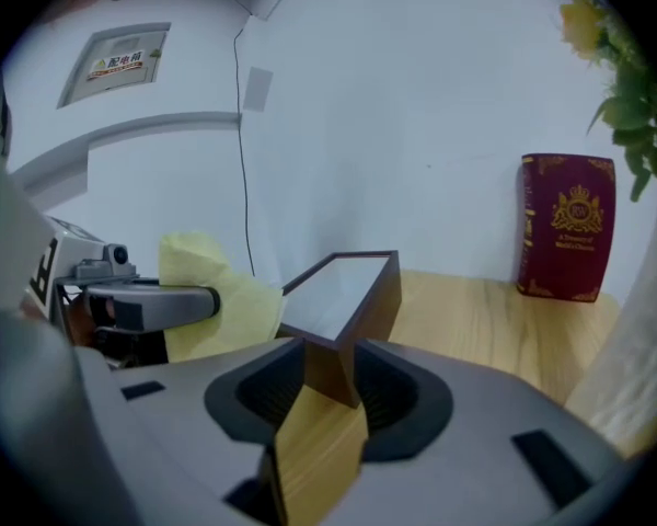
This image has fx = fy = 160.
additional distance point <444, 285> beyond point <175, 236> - 196 millimeters
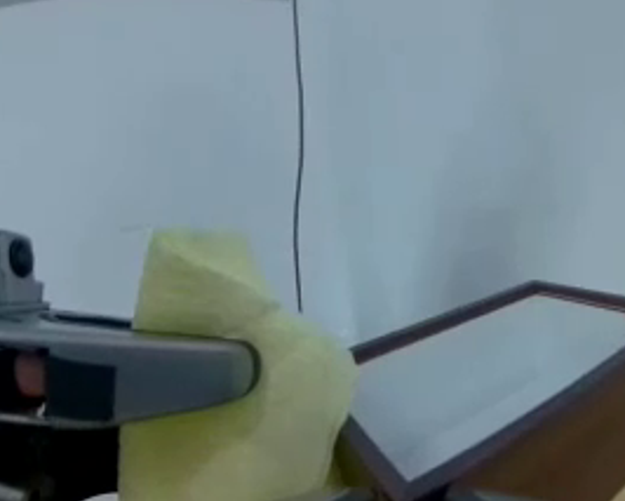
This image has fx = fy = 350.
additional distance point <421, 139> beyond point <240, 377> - 436 millimeters
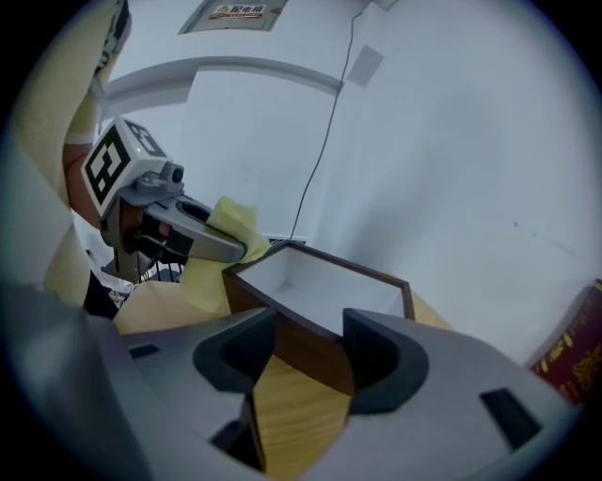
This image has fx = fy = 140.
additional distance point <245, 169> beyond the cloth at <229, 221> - 422 millimeters
